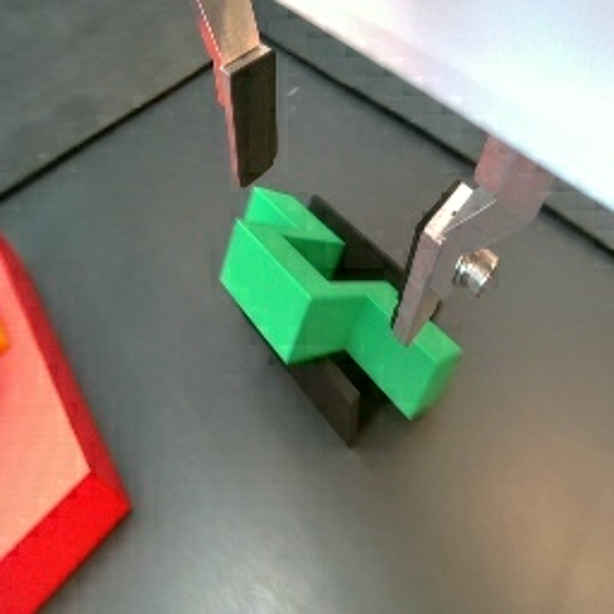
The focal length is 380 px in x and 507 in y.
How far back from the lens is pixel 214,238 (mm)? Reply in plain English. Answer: Measured from the camera, pixel 214,238 is 342 millimetres away.
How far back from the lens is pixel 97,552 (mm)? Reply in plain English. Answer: Measured from the camera, pixel 97,552 is 224 millimetres away.
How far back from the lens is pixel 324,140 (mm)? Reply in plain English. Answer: Measured from the camera, pixel 324,140 is 396 millimetres away.
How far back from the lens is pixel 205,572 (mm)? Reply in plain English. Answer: Measured from the camera, pixel 205,572 is 215 millimetres away.
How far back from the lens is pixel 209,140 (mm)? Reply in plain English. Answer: Measured from the camera, pixel 209,140 is 414 millimetres away.
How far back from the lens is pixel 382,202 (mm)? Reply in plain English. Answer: Measured from the camera, pixel 382,202 is 345 millimetres away.
